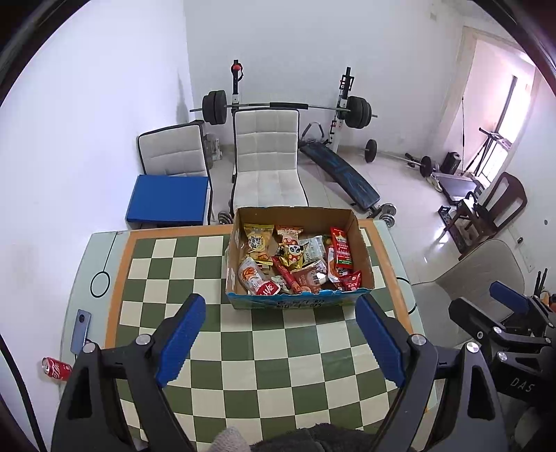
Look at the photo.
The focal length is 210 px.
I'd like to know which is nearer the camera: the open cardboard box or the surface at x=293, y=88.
open cardboard box

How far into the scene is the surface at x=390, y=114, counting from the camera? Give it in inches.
75.1

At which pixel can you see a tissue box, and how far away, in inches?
No tissue box in this image

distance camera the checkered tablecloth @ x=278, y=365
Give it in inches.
16.6

